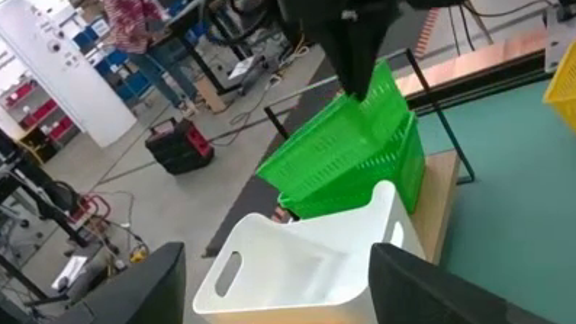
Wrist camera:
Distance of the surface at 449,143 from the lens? Roughly 666 mm.
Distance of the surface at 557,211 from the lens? Roughly 478 mm.
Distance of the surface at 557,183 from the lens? Roughly 504 mm.
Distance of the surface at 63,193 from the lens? Roughly 3352 mm.
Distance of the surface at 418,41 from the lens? Roughly 3011 mm.
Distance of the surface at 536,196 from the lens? Roughly 507 mm.
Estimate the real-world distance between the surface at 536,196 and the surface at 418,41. Estimated: 2673 mm.
